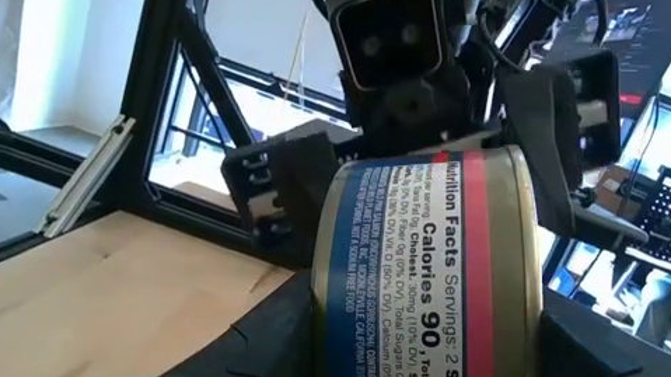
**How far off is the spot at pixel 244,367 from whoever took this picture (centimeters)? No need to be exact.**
6 centimeters

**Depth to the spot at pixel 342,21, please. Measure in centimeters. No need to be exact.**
20 centimeters

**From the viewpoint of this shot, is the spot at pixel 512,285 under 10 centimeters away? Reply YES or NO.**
YES

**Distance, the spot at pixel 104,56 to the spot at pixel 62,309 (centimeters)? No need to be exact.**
276 centimeters

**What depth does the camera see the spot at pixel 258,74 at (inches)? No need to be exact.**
114 inches

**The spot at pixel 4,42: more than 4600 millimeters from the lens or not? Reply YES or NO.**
NO

